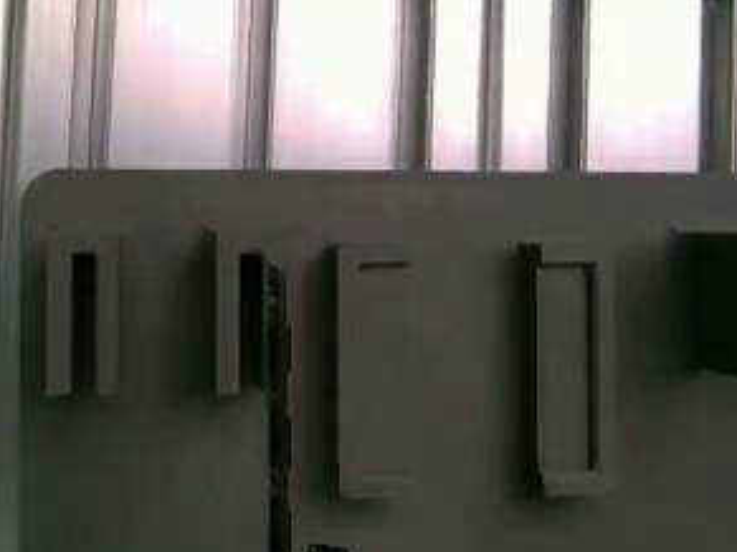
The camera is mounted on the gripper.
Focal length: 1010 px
Prompt: depth of the raised block at (239, 317)
In centimetres, please. Leave out the unit.
Response: 23.1

Prompt: What is the true 3D distance from the raised block at (239, 317) to point (596, 284) in centimetres? Leave out the unit.
Response: 8.3

Prompt: Depth reading at point (730, 343) in centimetres? Leave out the unit.
Response: 24.4

Prompt: Along the viewing direction, how far away is point (649, 143) in centimetres? Leave out the unit.
Response: 26.4

